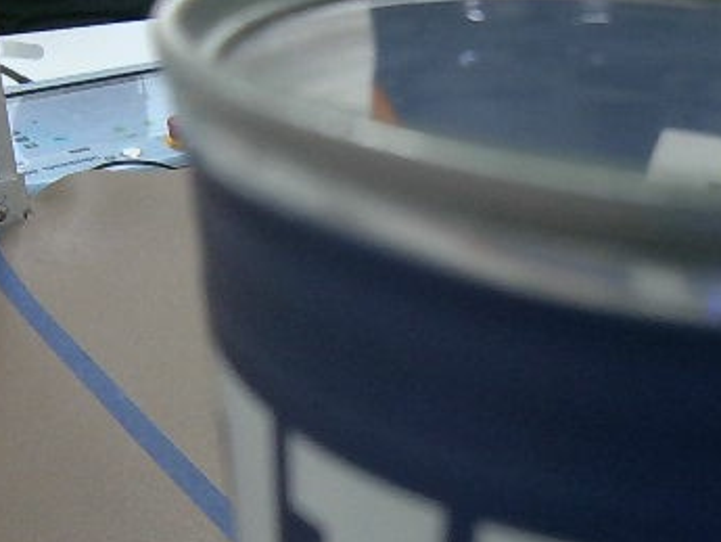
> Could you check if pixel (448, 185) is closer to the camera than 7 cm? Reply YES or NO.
NO.
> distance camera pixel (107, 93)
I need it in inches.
38.0 in.
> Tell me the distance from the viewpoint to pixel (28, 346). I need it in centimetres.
It's roughly 43.3 cm from the lens.
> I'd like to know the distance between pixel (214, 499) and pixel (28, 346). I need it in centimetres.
The distance is about 13.3 cm.
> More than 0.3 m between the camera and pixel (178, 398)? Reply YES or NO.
YES.
